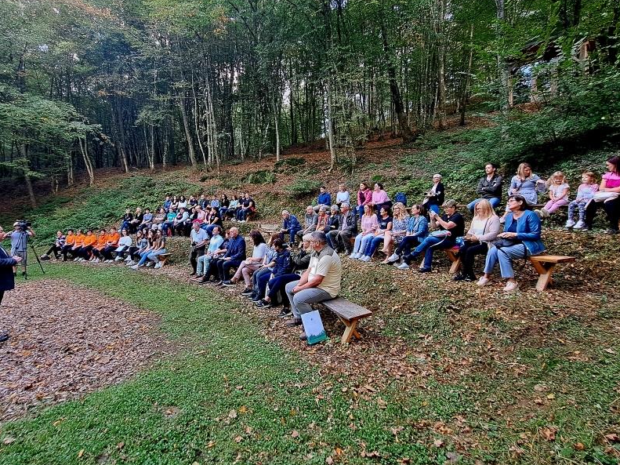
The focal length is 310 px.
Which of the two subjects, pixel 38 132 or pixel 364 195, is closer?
pixel 364 195

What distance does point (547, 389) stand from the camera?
3.09 m

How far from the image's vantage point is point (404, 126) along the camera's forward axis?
13.6 metres

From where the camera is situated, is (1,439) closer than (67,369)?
Yes

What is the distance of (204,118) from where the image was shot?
17.6m

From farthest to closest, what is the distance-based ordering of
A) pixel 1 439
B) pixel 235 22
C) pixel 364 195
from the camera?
pixel 235 22, pixel 364 195, pixel 1 439

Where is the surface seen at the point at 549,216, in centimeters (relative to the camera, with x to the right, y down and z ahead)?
(459, -34, 633)

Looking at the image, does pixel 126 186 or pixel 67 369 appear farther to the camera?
pixel 126 186

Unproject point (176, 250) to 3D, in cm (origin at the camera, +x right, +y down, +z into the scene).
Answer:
(-430, 54, 977)

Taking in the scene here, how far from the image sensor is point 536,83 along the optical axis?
6.82m

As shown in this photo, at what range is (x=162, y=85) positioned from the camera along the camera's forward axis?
19.2 metres

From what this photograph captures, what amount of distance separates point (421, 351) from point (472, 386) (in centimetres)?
71

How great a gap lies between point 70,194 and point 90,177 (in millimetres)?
1872

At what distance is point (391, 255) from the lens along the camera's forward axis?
22.0ft

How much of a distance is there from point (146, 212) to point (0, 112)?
9685mm

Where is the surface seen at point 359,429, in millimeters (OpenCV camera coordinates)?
(407, 1672, 2845)

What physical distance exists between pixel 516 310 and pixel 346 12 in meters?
12.5

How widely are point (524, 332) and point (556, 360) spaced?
47 cm

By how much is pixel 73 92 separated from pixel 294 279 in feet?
83.9

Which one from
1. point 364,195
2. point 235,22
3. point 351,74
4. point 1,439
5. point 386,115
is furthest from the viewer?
point 386,115

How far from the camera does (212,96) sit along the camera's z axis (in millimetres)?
17665

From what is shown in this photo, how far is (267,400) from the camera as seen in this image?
3198 mm

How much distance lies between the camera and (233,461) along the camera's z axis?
2515mm
